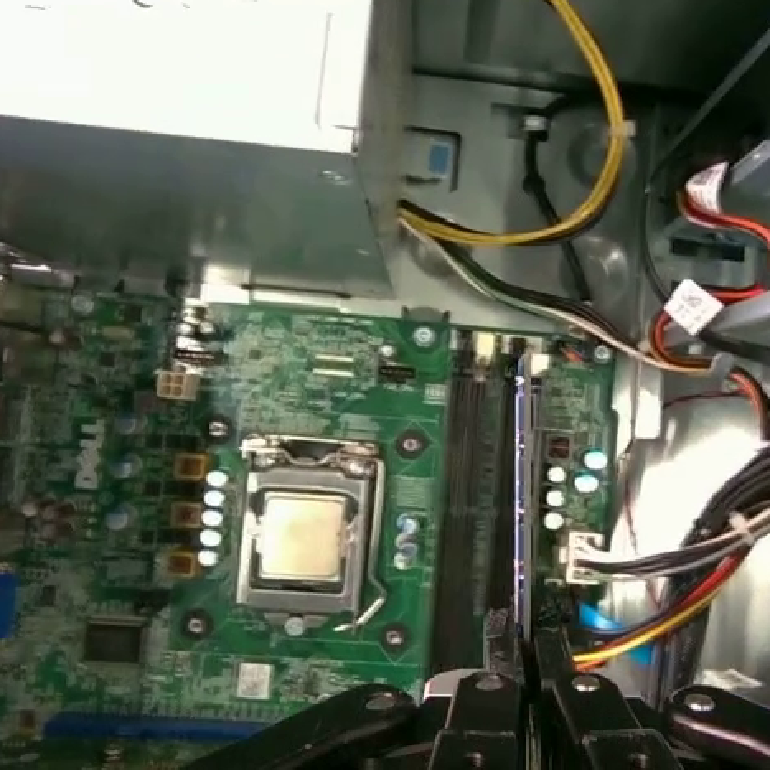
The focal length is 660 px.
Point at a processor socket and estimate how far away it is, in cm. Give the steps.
Pixel: (312, 488)
Edge pixels: (310, 616), (315, 440)
Apparent span = sqrt((315 - 310)^2 + (616 - 440)^2) = 176 px
Physical span ≈ 6.7 cm
Depth = focal length * physical span / apparent span = 660 * 6.7 / 176 = 25.1 cm
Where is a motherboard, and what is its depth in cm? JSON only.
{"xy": [239, 513], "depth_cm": 24.9}
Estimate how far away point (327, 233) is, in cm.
17.8
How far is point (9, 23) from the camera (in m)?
0.12
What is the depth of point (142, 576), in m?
0.25
